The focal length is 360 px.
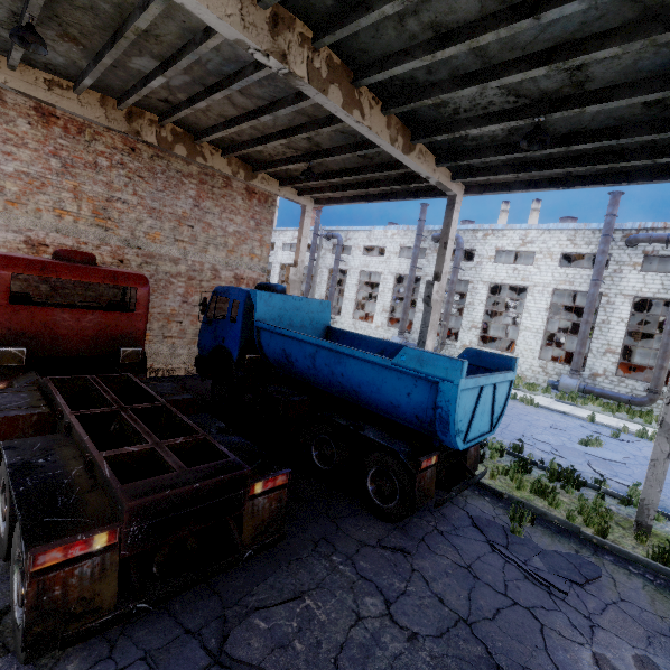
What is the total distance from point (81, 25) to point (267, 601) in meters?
10.5

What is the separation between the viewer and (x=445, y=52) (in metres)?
5.76

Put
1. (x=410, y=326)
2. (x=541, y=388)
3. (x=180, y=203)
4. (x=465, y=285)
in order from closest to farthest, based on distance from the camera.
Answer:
(x=180, y=203)
(x=541, y=388)
(x=410, y=326)
(x=465, y=285)

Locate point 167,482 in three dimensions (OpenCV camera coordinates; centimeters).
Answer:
(-182, 160, 398)

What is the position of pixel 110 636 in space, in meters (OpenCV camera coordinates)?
(-2.39, 3.21, 3.92)

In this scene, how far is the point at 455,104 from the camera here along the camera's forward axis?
24.4 ft

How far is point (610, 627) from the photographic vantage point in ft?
16.4

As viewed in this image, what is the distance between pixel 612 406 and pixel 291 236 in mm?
36341

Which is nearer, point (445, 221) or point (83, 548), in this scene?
point (83, 548)

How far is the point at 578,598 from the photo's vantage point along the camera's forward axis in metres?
5.45

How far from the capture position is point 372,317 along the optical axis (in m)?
39.5

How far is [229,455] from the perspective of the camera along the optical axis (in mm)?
4778

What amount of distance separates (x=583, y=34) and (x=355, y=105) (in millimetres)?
3873

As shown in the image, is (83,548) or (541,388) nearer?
(83,548)

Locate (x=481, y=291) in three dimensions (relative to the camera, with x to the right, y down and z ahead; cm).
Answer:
(1171, -349, 2834)

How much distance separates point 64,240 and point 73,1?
618 cm

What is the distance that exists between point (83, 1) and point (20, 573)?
8.72 metres

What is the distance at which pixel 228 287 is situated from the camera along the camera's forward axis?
10.5 metres

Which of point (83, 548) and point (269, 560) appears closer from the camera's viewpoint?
point (83, 548)

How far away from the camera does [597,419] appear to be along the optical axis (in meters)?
17.5

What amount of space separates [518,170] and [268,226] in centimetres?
981

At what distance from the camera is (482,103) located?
23.6 feet

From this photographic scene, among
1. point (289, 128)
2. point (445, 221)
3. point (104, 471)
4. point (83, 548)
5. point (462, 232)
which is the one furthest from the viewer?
point (462, 232)
